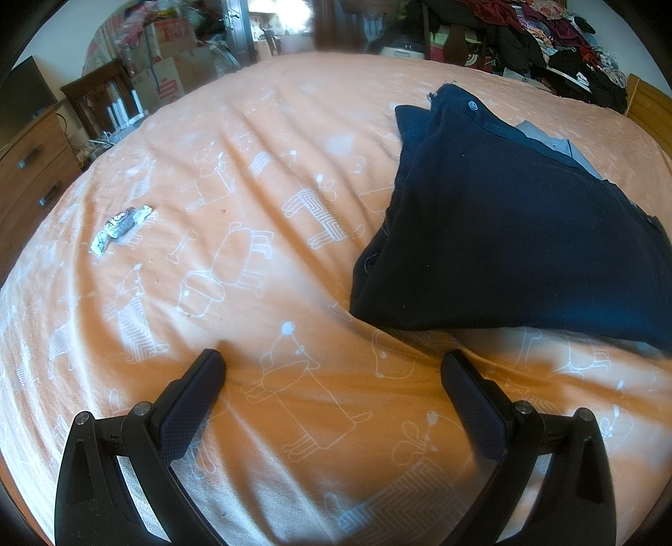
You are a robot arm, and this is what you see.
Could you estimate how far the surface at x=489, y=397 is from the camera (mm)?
Approx. 68 millimeters

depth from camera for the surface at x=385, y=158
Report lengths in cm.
Approx. 20.5 centimeters

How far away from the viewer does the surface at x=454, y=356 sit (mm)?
Approx. 94 millimeters

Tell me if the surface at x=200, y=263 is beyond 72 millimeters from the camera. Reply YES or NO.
YES

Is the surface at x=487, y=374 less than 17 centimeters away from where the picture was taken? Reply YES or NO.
YES

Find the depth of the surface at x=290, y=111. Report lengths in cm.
Approx. 29.2 centimeters

